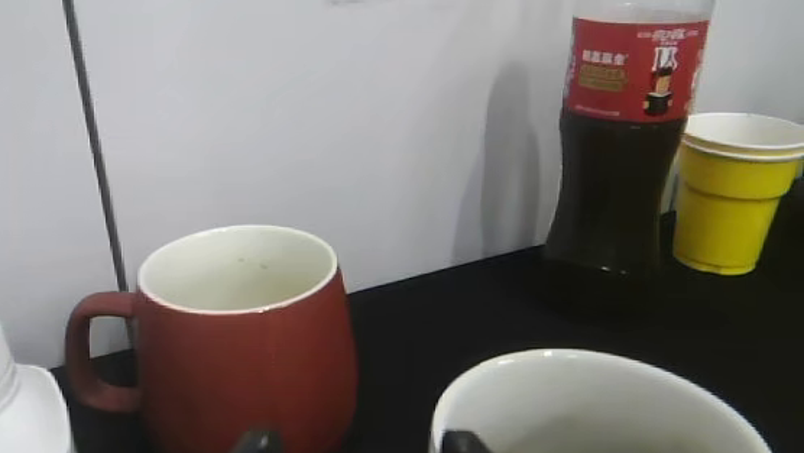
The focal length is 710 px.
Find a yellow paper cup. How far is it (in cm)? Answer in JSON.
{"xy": [738, 157], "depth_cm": 40.1}
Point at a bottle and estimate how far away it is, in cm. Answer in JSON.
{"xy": [641, 18], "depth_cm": 32.6}
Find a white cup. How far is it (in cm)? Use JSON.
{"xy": [603, 430], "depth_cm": 21.0}
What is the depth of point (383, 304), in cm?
40.9
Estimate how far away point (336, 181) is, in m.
0.390
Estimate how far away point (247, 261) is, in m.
0.312
